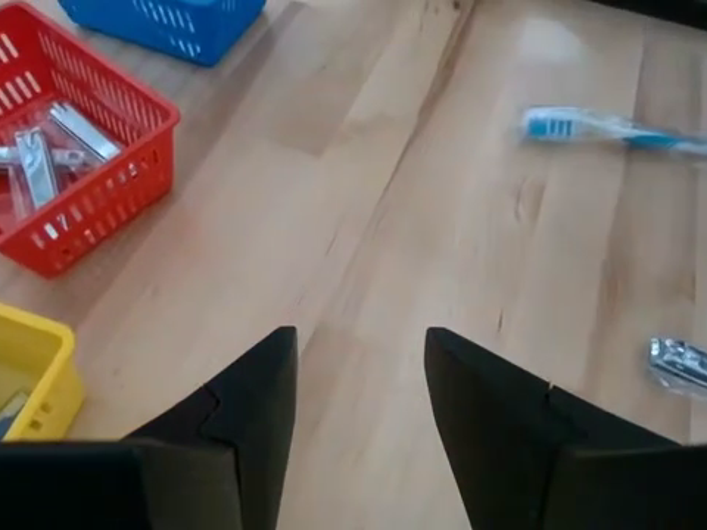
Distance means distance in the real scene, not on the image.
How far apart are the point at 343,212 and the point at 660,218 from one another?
7.79 inches

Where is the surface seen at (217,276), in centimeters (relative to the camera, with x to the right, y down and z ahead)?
(-7.5, 0.6, 25.7)

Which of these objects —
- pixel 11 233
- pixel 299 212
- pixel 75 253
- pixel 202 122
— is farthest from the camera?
pixel 202 122

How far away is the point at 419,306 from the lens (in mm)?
260

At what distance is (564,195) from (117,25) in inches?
13.10

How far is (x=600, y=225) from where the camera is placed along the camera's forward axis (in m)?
0.301

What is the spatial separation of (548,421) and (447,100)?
0.317 metres

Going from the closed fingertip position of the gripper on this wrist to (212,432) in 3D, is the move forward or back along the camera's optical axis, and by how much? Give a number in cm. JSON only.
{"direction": "back", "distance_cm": 4.9}

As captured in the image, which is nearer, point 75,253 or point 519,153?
point 75,253

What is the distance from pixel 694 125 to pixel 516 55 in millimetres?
136

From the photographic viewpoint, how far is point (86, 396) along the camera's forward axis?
21.7 cm

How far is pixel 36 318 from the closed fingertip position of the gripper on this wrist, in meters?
0.140

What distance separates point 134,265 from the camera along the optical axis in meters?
0.255

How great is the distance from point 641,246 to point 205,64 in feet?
1.024

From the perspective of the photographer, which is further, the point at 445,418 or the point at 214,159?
the point at 214,159

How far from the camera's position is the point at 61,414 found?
188 mm

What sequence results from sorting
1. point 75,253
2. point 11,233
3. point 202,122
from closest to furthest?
point 11,233
point 75,253
point 202,122

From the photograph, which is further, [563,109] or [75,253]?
[563,109]

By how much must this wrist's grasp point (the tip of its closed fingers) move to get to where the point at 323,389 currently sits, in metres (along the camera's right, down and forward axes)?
(-0.018, 0.040, 0.122)

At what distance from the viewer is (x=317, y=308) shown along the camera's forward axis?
0.830ft

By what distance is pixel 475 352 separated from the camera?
90 millimetres

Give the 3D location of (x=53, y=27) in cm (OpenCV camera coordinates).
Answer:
(-17.5, -13.9, 26.6)

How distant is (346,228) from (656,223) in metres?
0.192

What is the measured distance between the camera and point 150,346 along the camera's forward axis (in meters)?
0.233

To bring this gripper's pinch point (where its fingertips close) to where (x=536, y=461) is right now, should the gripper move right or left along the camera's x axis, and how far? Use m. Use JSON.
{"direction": "right", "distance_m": 0.021}

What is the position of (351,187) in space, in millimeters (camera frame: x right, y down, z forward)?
(-2, -48, 298)

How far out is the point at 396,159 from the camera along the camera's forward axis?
31.3 cm
